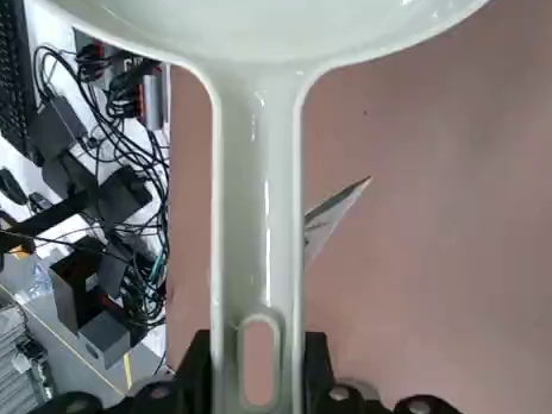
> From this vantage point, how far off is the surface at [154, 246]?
94.9 centimetres
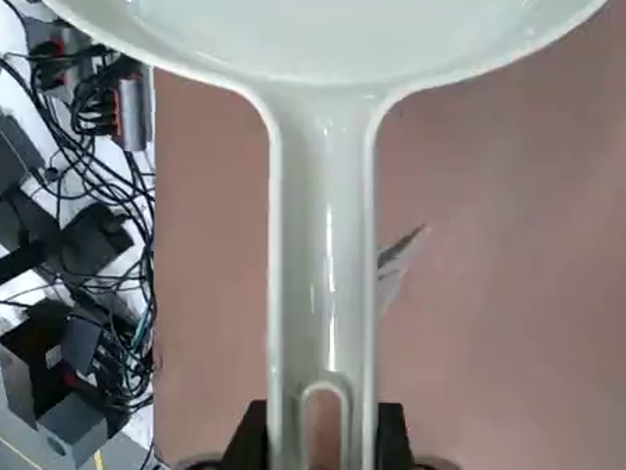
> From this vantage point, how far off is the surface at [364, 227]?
15.1 centimetres
